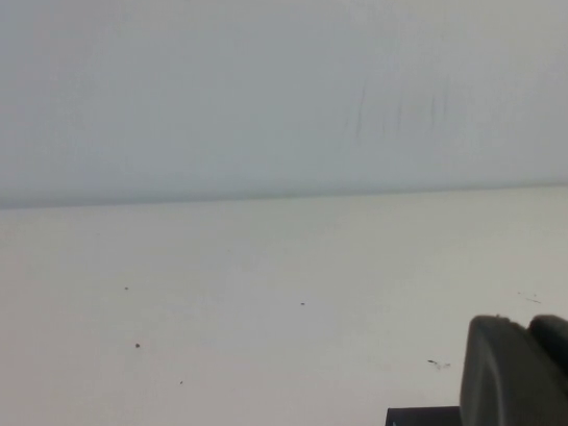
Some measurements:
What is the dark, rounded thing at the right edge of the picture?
It looks like the dark grey fingers of the gripper, with rounded tips.
Report the depth value at the point @ [263, 76].
65.1 centimetres
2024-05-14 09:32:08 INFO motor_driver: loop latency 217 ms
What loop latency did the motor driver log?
The logged loop latency was 217 ms.
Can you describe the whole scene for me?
The view is nearly empty, with a plain off-white surface below and a smooth bluish-grey area above. A few tiny dark marks are scattered over the off-white part. In the lower right corner there are dark grey rounded shapes, with a flat-topped black shape beside them.
Estimate how far from the lens pixel [63, 94] is.
61.5 centimetres
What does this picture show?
It shows a mostly bare, pale surface with a few small dark specks, a bluish-grey area above it, and dark objects in the lower right corner.
Which lies at the greater depth: pixel [427, 4] or pixel [10, 280]?
pixel [427, 4]
Would you say pixel [70, 191] sits under 40 centimetres away from the camera? Return a boolean.
false
